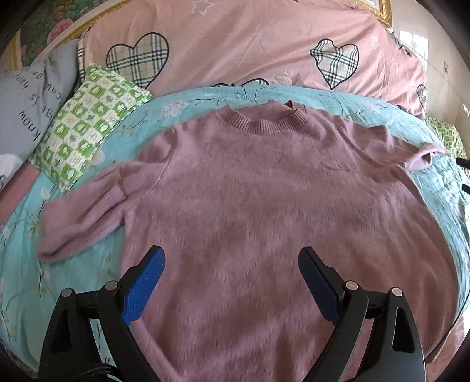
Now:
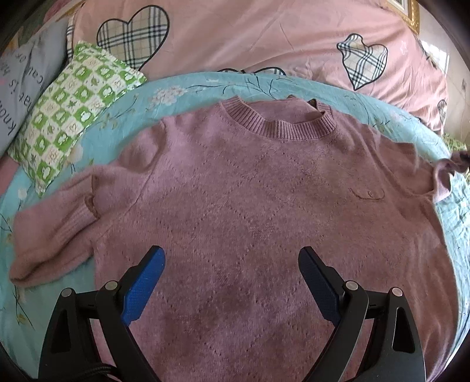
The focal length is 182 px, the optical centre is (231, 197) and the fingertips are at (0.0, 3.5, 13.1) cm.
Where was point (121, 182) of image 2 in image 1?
[145, 170]
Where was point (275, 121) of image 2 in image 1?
[258, 120]
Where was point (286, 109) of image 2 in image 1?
[267, 110]
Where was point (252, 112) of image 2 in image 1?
[240, 115]
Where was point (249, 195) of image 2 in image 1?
[241, 171]
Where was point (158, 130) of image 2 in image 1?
[170, 133]
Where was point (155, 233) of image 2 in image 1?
[174, 199]
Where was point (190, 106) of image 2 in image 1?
[192, 115]
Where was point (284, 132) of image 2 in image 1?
[265, 128]
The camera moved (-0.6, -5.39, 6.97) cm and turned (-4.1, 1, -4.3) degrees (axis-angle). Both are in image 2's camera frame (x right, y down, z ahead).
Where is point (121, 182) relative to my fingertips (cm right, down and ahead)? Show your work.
Match in image 1: (145, 170)
Lens distortion: too large to triangulate
Depth ≈ 18.7 cm
Right of the camera ≈ -13.1 cm
Down from the camera ≈ -1.8 cm
From the fingertips = (right, down, depth) - fingertips = (-13.1, -1.8, 18.7) - (0.0, 3.5, 13.1) = (-13.1, -5.3, 5.6) cm
Between the fingers? no
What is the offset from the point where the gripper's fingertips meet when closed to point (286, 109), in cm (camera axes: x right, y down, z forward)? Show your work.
Match in image 1: (267, 110)
Lens distortion: too large to triangulate
Depth ≈ 24.4 cm
Right of the camera ≈ 8.4 cm
Down from the camera ≈ -13.5 cm
From the fingertips = (right, down, depth) - fingertips = (8.4, -13.5, 24.4) - (0.0, 3.5, 13.1) = (8.4, -17.0, 11.3) cm
Between the fingers? no
